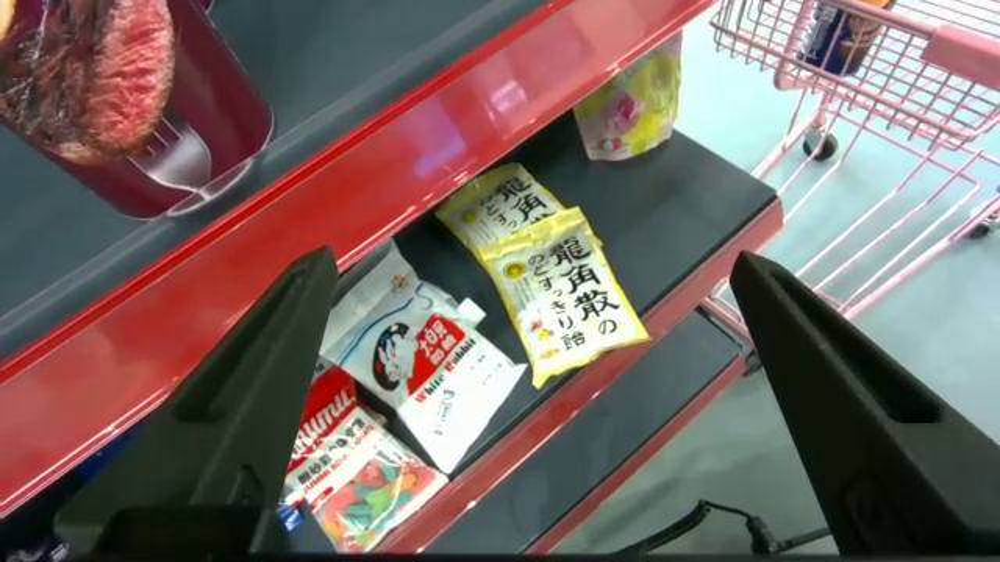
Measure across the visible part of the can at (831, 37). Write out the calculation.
Real size: about 6.4 cm
Opposite edges: (812, 29), (866, 53)
Size in pixels = sqrt((866 - 812)^2 + (53 - 29)^2) = 59 px
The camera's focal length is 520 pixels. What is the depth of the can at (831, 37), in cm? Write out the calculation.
Depth = focal length * real size / size in pixels = 520 * 6.4 / 59 = 56.4 cm
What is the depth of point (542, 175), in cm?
69.0
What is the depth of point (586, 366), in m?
0.55
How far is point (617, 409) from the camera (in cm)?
91.0
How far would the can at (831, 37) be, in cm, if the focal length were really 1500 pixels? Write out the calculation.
Depth = focal length * real size / size in pixels = 1500 * 6.4 / 59 = 162.7 cm
